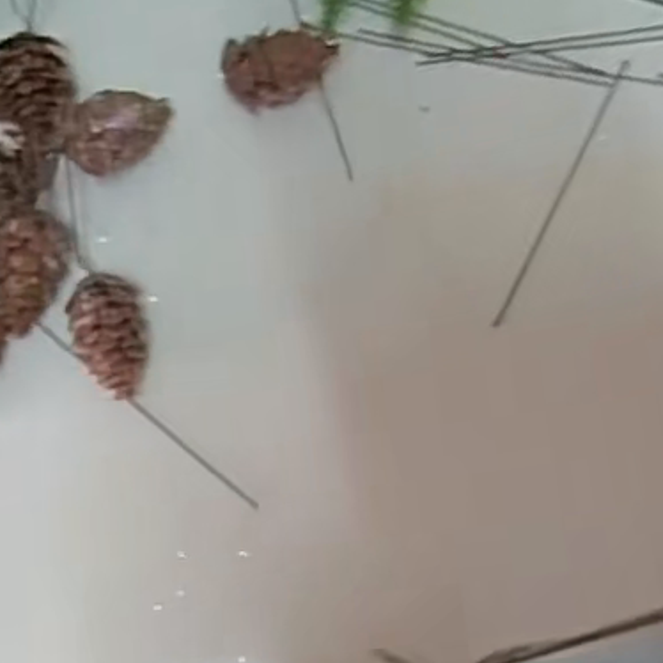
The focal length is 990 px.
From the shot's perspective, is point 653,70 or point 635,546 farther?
point 653,70

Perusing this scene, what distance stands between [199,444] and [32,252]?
73 millimetres

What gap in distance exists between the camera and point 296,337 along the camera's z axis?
0.300 metres

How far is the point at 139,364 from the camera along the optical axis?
288mm

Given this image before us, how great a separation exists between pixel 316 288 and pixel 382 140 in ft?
0.173

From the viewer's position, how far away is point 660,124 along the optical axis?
12.50 inches

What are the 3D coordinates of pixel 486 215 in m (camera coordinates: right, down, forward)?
(0.048, -0.036, 0.310)

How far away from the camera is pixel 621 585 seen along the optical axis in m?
0.282

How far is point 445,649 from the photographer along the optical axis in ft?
0.906

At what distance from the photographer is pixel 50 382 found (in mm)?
299

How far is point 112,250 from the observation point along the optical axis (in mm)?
306

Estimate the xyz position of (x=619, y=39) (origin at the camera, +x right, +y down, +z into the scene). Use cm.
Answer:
(9.4, -9.5, 32.8)

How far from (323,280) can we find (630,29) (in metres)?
0.133

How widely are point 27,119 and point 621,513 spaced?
210 mm

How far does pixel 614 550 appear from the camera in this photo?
0.285 meters

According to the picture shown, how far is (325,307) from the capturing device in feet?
0.992

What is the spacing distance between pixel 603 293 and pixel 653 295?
1.4cm

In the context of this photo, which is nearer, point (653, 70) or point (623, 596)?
point (623, 596)

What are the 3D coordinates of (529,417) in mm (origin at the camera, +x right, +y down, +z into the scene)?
(58, 25, 295)

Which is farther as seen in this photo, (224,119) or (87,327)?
(224,119)

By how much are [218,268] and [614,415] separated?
12.7 cm
